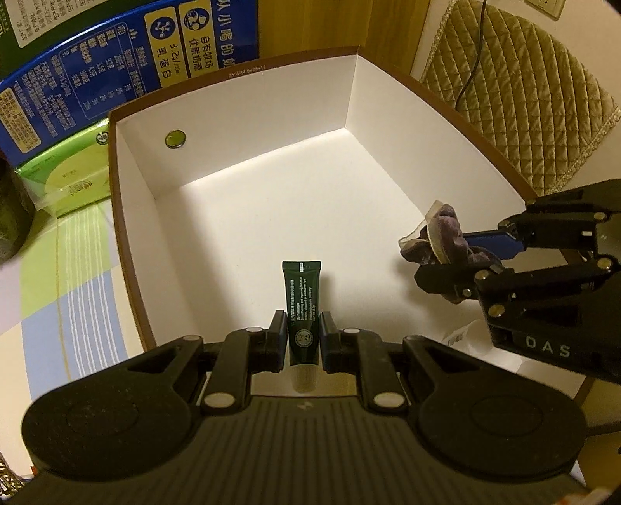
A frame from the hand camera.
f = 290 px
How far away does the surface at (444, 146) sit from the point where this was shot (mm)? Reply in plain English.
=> I'd estimate 217 millimeters.
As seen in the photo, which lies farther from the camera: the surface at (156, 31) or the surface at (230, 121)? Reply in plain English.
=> The more distant is the surface at (230, 121).
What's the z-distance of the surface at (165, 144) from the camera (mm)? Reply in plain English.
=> The depth is 232 millimeters.
